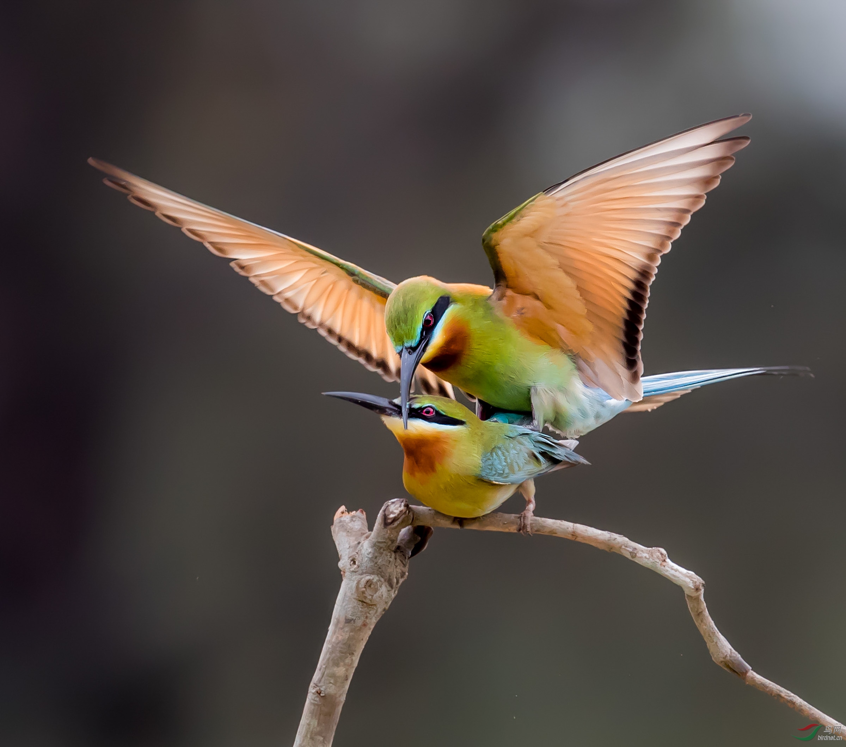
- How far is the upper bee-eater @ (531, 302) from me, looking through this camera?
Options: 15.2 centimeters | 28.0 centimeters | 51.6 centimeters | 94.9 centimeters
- 51.6 centimeters
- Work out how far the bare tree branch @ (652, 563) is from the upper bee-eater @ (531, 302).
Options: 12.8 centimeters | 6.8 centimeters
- 12.8 centimeters
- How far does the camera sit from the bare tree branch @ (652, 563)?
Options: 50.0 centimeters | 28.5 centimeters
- 50.0 centimeters
